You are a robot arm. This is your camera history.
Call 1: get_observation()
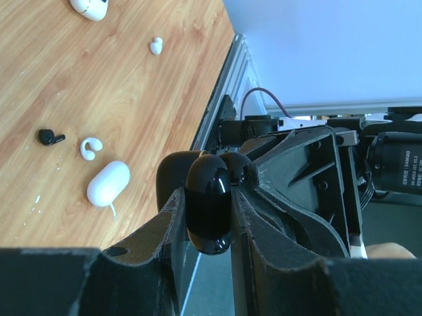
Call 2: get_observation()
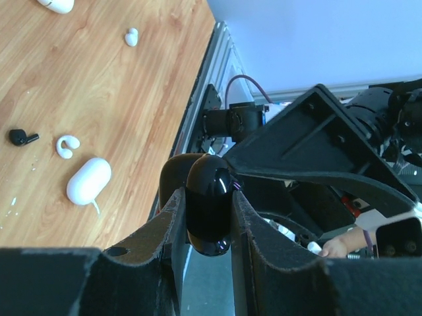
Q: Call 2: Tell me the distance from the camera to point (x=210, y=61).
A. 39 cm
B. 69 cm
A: B
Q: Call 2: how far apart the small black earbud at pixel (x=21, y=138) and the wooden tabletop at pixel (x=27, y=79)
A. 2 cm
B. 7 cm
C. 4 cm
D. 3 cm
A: B
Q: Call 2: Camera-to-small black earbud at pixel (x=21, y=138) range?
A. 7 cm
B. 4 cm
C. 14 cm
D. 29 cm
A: D
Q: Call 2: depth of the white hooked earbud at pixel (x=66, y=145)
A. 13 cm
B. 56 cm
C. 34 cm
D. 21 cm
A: C
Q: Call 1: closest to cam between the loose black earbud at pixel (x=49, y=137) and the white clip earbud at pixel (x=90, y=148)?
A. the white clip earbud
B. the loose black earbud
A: B
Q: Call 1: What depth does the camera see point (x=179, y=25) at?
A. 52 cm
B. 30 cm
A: A
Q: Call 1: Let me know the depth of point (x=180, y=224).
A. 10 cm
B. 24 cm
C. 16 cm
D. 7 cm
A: A
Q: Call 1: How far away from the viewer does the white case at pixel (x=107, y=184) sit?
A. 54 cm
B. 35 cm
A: B
